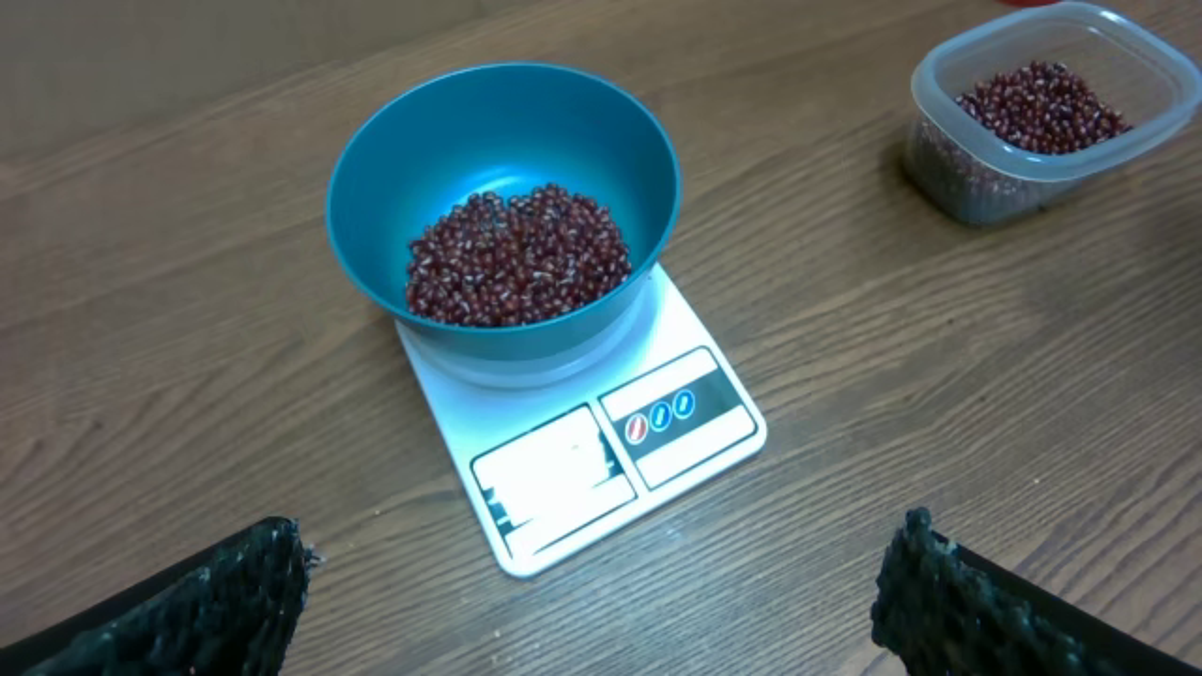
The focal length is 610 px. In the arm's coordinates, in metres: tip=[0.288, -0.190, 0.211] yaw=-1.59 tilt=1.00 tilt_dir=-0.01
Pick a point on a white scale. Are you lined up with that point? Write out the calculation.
White scale: pixel (590, 430)
Spot straight below the gripper: (601, 654)
Error right in the image ≈ -0.007 m
Error up in the image ≈ 0.102 m
Image right, in the arm's axes = (cos(yaw), sin(yaw)) = (cos(-1.59), sin(-1.59)) = (-0.019, -1.000)
Image up, in the arm's axes = (-sin(yaw), cos(yaw)) = (1.000, -0.019)
Move = error right · image right + error up · image up = -0.007 · (-0.019, -1.000) + 0.102 · (1.000, -0.019) = (0.102, 0.005) m
New position = tip + move = (0.288, -0.190) + (0.102, 0.005) = (0.390, -0.185) m
Distance to move = √(0.102² + 0.005²) = 0.102 m
Lined up (within 0.02 m)? 0.102 ≥ 0.02, so no
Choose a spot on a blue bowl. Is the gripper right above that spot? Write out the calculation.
Blue bowl: pixel (508, 128)
Spot straight below the gripper: (601, 654)
Error right in the image ≈ -0.057 m
Error up in the image ≈ 0.266 m
Image right, in the arm's axes = (cos(yaw), sin(yaw)) = (cos(-1.59), sin(-1.59)) = (-0.019, -1.000)
Image up, in the arm's axes = (-sin(yaw), cos(yaw)) = (1.000, -0.019)
Move = error right · image right + error up · image up = -0.057 · (-0.019, -1.000) + 0.266 · (1.000, -0.019) = (0.267, 0.052) m
New position = tip + move = (0.288, -0.190) + (0.267, 0.052) = (0.555, -0.138) m
Distance to move = √(0.267² + 0.052²) = 0.272 m
Lined up (within 0.02 m)? 0.272 ≥ 0.02, so no
